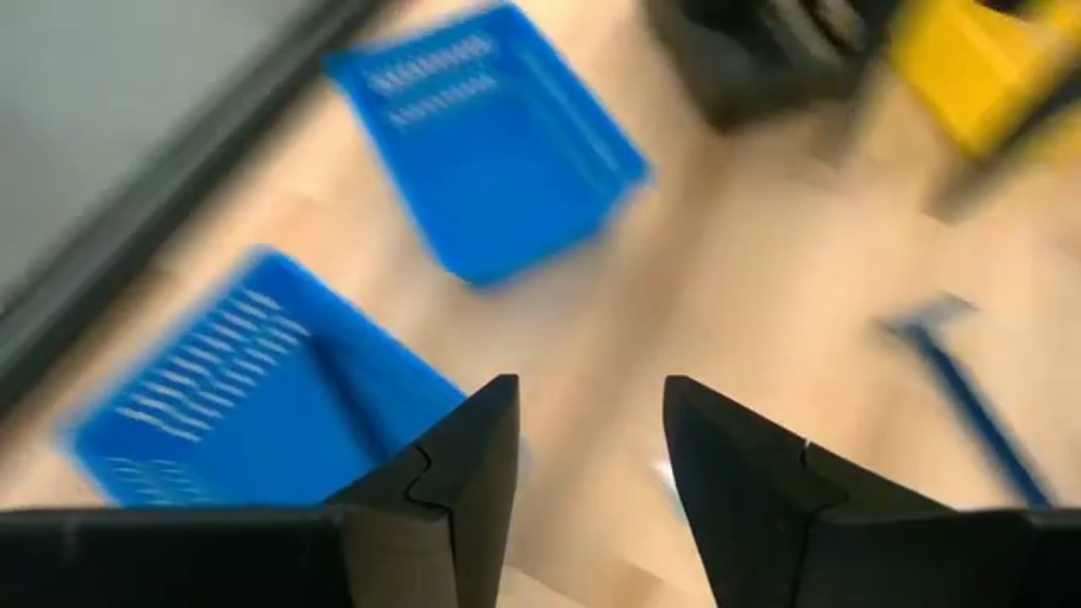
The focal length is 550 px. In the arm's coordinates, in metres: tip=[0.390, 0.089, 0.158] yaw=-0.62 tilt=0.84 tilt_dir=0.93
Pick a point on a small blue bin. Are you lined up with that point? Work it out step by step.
Small blue bin: at (516, 166)
Going straight down, the gripper lands at: (563, 518)
Gap right in the image ≈ -0.026 m
Gap up in the image ≈ 0.200 m
Image right, in the arm's axes = (cos(yaw), sin(yaw)) = (cos(-0.62), sin(-0.62)) = (0.814, -0.581)
Image up, in the arm's axes = (-sin(yaw), cos(yaw)) = (0.581, 0.814)
Move = gap right * image right + gap up * image up = -0.026 * (0.814, -0.581) + 0.200 * (0.581, 0.814) = (0.095, 0.178) m
Target = tip + move = (0.390, 0.089) + (0.095, 0.178) = (0.485, 0.267) m
Distance to move = sqrt(0.095^2 + 0.178^2) = 0.202 m
Lined up (within 0.02 m)? 0.202 >= 0.02, so no
